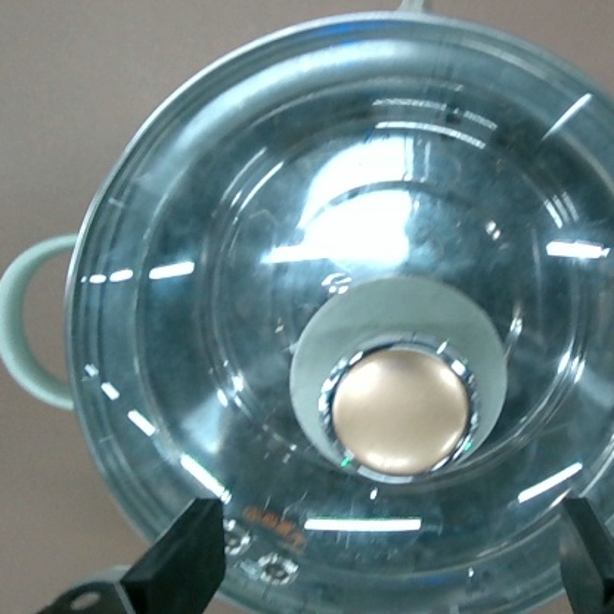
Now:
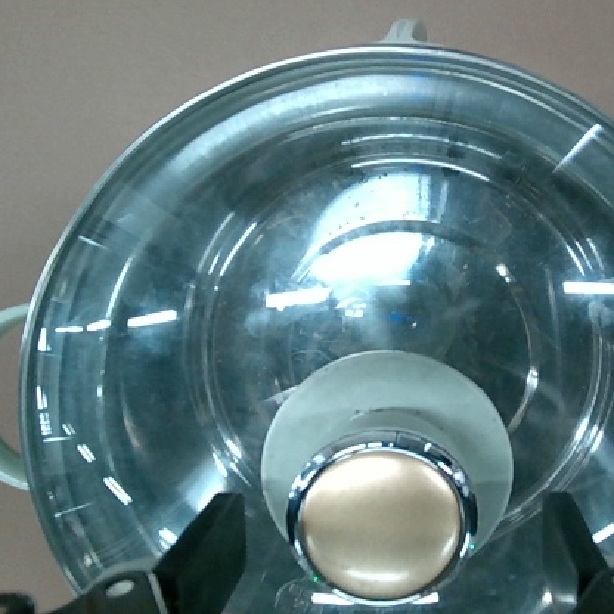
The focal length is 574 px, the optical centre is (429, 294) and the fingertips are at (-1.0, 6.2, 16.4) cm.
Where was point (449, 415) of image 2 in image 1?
[455, 331]
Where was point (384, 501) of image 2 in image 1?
[404, 392]
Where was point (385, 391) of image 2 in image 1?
[400, 309]
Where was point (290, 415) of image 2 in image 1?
[316, 329]
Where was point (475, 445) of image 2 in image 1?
[477, 356]
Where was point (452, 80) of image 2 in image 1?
[455, 49]
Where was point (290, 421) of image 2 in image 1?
[316, 333]
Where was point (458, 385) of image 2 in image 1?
[462, 307]
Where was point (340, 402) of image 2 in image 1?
[361, 317]
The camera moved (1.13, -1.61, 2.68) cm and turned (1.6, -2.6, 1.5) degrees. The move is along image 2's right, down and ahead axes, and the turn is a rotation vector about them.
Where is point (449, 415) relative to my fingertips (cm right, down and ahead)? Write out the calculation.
Match in image 1: (455, 331)
Lens distortion: small
Corrected for the turn = (455, 331) rotated by (-1.6, 2.6, -1.5) degrees = (482, 346)
Parallax in y = 346 - 415 = -69 px
Pixels from centre = 346 - 294 = 52 px
Depth = (focal length * move down - pixels from centre * move ahead) / parallax = (574 * (-1.61) - 52 * 2.68) / (-69) = (-924.14 - 139.36) / (-69) = -1063.5 / (-69) = 15.4 cm
Right of the camera = (x - centre x) * depth / focal length = (449 - 429) * 15.4 / 574 = 0.5 cm
Down from the camera = (y - centre y) * depth / focal length = (415 - 294) * 15.4 / 574 = 3.2 cm
Offset = (right, down, depth) - fingertips = (0.5, 3.2, 15.4) - (-1.0, 6.2, 16.4) = (1.5, -3.0, -1.0) cm
Would closing now pinch that exact spot? no
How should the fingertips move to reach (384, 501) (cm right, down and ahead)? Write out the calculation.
Match in image 1: (404, 392)
Lens distortion: small
Corrected for the turn = (404, 392) rotated by (-1.6, 2.6, -1.5) degrees = (433, 409)
Parallax in y = 409 - 501 = -92 px
Pixels from centre = 409 - 294 = 115 px
Depth = (focal length * move down - pixels from centre * move ahead) / parallax = (574 * (-1.61) - 115 * 2.68) / (-92) = (-924.14 - 308.2) / (-92) = -1232.34 / (-92) = 13.4 cm
Right of the camera = (x - centre x) * depth / focal length = (384 - 429) * 13.4 / 574 = -1.1 cm
Down from the camera = (y - centre y) * depth / focal length = (501 - 294) * 13.4 / 574 = 4.8 cm
Offset = (right, down, depth) - fingertips = (-1.1, 4.8, 13.4) - (-1.0, 6.2, 16.4) = (-0.1, -1.4, -3.0) cm
Would closing now pinch that exact spot? maybe
